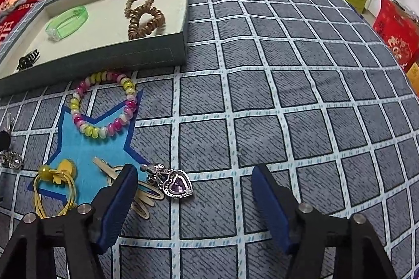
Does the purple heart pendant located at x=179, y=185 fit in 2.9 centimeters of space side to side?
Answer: yes
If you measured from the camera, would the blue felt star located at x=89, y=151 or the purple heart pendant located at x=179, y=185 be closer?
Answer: the purple heart pendant
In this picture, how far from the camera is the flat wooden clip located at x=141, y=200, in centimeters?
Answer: 12.1 centimeters
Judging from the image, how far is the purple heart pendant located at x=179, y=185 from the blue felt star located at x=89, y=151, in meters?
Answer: 0.077 meters
